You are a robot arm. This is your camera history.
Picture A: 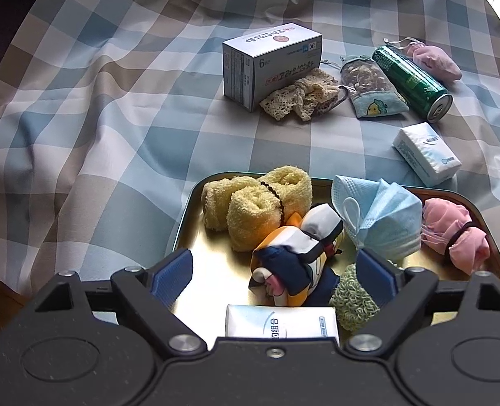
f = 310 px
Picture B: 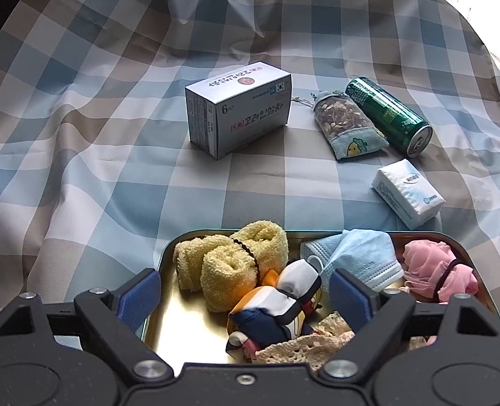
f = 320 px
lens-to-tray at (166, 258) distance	27.2cm
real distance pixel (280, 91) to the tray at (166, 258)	24.4cm
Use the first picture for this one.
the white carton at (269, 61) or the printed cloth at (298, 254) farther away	the white carton
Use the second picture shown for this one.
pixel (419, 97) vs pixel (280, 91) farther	pixel (419, 97)
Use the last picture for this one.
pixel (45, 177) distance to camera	34.5cm
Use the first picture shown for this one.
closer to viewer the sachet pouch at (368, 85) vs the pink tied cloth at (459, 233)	the pink tied cloth
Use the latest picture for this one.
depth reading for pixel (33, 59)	43.5cm
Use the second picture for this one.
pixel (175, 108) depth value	45.5cm
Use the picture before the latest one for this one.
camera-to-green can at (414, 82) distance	36.5cm
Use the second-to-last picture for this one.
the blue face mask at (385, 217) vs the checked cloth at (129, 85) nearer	the blue face mask
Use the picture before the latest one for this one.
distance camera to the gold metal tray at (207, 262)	26.0cm
